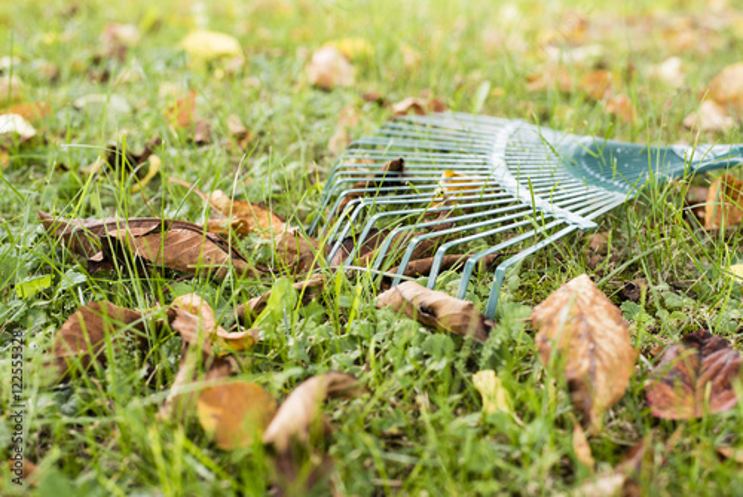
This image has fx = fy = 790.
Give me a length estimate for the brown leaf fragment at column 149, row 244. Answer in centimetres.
16.2 cm
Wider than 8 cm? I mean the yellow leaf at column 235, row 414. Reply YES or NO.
NO
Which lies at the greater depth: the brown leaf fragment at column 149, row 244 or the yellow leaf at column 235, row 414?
the brown leaf fragment
